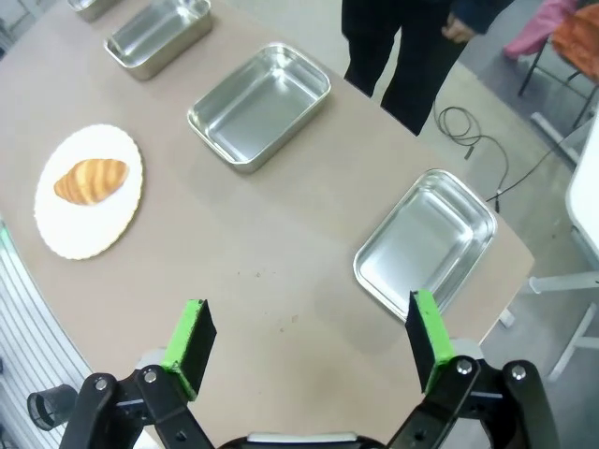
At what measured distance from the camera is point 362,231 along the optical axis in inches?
17.63

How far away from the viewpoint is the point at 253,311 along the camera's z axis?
1.410 ft

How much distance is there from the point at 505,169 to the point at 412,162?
4.181ft

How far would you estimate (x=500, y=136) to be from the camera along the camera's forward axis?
1447 millimetres

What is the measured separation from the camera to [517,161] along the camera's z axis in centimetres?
141.8

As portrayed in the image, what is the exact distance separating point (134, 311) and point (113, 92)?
0.381m

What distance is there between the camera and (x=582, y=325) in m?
1.195

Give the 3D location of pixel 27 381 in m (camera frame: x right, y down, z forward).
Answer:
(-0.631, 0.347, 0.541)

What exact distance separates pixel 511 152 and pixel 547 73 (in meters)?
0.676

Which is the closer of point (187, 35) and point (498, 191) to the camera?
point (187, 35)

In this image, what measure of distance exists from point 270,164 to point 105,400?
1.367ft

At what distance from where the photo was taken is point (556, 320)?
4.120 feet

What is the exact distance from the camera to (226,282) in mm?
438

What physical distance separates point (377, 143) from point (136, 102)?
0.401 metres

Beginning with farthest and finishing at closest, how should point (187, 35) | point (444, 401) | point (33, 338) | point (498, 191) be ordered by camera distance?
point (498, 191), point (33, 338), point (187, 35), point (444, 401)

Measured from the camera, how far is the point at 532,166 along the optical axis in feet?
4.630

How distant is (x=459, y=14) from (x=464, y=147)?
97.7 centimetres

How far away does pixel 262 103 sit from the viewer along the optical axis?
0.485 m

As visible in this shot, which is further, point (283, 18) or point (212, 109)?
point (283, 18)

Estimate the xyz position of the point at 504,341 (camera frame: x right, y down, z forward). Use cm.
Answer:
(90.8, 49.0, 125.4)

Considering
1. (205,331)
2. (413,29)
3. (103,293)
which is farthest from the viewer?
(413,29)

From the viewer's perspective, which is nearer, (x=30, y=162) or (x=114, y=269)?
(x=114, y=269)

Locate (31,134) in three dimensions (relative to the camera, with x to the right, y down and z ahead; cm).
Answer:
(-53.2, -19.2, 49.9)
